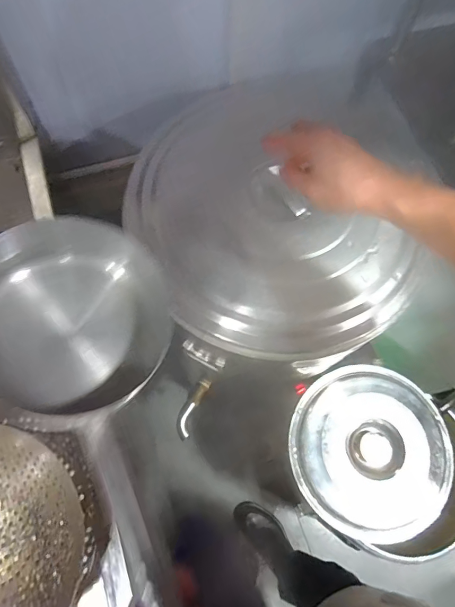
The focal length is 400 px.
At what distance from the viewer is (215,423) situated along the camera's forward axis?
1274mm

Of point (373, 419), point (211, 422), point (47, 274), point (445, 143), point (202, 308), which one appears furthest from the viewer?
point (211, 422)

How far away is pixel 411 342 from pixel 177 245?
2.586 ft

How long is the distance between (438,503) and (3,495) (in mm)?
795

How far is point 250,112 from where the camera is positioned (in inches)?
35.49

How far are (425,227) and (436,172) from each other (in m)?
0.538

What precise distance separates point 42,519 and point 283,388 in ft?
2.785

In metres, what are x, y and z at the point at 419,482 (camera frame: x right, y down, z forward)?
(0.388, 0.362, 0.810)

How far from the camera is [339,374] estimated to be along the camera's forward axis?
36.52 inches

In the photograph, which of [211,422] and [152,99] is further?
[211,422]

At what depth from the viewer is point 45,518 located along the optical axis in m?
0.541

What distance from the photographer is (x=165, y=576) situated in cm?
30.2

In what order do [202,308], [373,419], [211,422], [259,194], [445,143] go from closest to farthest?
[202,308]
[259,194]
[445,143]
[373,419]
[211,422]

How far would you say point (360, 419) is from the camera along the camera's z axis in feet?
2.857

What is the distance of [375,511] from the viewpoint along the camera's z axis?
31.60 inches

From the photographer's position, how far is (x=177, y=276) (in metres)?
0.613

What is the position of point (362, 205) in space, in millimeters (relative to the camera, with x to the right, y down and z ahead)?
(129, -93, 381)

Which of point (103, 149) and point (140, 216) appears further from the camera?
point (103, 149)

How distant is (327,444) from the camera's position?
0.849m

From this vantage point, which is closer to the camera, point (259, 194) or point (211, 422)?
point (259, 194)

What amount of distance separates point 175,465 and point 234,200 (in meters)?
0.906

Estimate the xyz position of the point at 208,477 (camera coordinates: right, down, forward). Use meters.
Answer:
(-0.062, 0.555, 1.273)

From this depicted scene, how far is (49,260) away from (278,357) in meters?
0.371
